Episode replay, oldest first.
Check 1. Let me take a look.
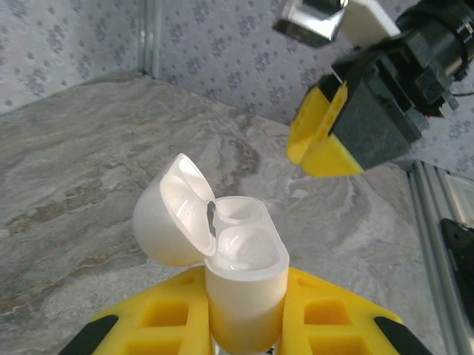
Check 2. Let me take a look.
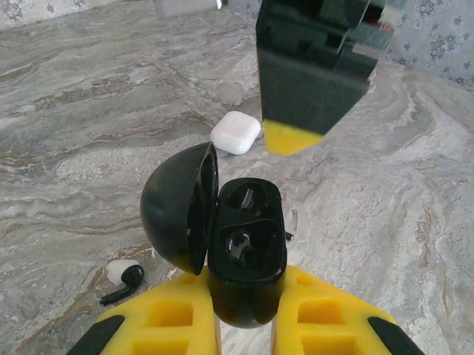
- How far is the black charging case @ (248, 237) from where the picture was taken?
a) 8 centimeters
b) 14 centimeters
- a)
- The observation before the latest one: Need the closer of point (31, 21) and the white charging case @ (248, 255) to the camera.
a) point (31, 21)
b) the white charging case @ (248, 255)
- b)
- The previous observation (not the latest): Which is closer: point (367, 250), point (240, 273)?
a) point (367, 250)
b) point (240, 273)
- b)
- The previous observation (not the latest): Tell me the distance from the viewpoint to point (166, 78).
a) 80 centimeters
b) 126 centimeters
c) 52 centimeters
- a)
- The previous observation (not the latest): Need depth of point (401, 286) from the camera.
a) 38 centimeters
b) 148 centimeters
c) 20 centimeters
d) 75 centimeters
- a)
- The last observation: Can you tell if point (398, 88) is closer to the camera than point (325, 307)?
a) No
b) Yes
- a)
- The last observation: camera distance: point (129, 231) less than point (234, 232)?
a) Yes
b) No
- b)
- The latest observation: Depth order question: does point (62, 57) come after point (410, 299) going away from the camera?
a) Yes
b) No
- a)
